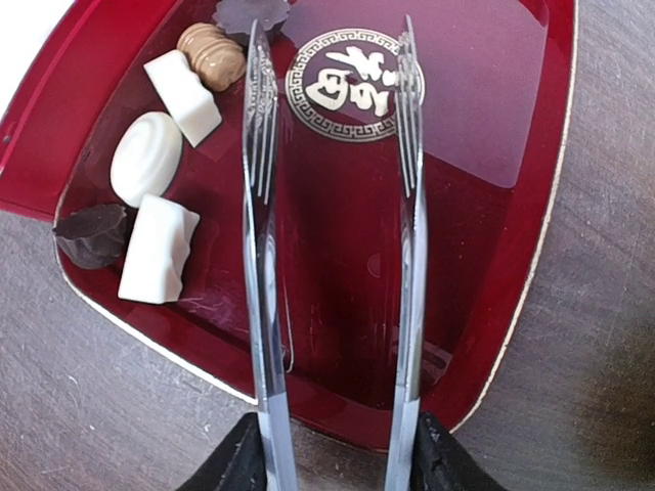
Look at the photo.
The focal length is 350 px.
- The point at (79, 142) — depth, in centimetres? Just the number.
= 10.7
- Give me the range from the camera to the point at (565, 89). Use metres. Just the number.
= 0.107
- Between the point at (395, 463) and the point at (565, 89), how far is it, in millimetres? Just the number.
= 144
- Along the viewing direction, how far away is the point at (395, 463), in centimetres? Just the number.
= 7.7
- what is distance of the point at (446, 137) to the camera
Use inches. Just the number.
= 4.9
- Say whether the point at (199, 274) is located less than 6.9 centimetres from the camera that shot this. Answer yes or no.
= No.
